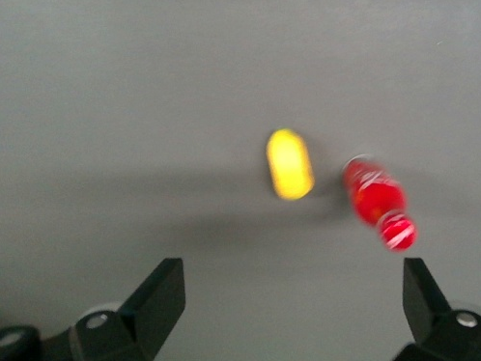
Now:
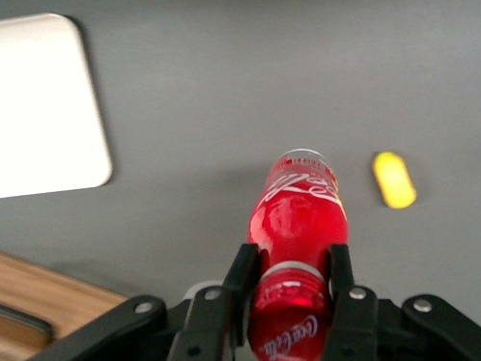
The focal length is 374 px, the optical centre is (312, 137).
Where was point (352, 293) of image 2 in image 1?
on the gripper
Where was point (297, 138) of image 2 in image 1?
[182, 99]
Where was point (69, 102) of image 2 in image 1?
out of view
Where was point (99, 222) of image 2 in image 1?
out of view
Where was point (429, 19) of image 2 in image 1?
out of view
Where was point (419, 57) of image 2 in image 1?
[337, 24]
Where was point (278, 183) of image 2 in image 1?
moved
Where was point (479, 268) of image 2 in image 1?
[376, 283]
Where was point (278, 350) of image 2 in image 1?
moved
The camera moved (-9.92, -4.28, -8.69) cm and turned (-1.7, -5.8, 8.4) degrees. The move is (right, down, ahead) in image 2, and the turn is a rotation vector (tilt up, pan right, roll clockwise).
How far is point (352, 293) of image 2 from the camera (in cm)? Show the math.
Same point in image 1: it moves with the camera, so can't triangulate
Estimated depth: about 10.8 cm
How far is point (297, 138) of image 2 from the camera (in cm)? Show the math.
Same point in image 1: (182, 99)
Lens distortion: small
Corrected for the turn = (182, 99) rotated by (1.7, 5.8, -8.4) degrees = (218, 105)
Disparity in x = 218 - 297 = -79 px
Pixels from centre = 218 - 312 = -94 px
Depth = (focal length * move right - pixels from centre * move ahead) / disparity = (374 * (-9.92) - (-94) * (-8.69)) / (-79) = (-3710.08 - 816.86) / (-79) = -4526.94 / (-79) = 57.3 cm
